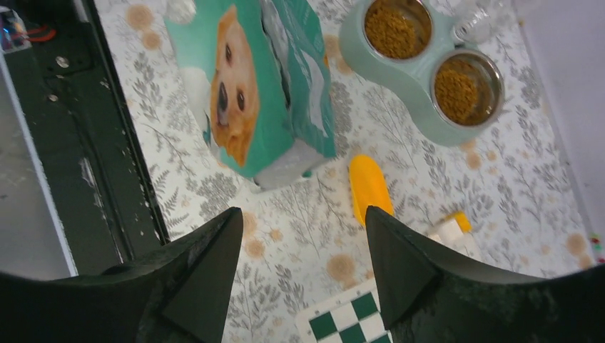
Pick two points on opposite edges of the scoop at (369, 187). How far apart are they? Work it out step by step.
Actual size ≈ 5.6 cm
Opposite edges: (351, 193), (386, 183)
Size in the image = √((386 − 351)² + (193 − 183)²) = 36 px
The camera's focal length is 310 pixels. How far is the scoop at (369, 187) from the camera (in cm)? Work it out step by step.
Depth = focal length × actual size / size in the image = 310 × 5.6 / 36 = 48.2 cm
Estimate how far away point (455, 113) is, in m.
0.523
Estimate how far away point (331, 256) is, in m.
0.499
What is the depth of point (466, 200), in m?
0.540
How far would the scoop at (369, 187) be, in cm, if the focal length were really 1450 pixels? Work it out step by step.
Depth = focal length × actual size / size in the image = 1450 × 5.6 / 36 = 225.6 cm
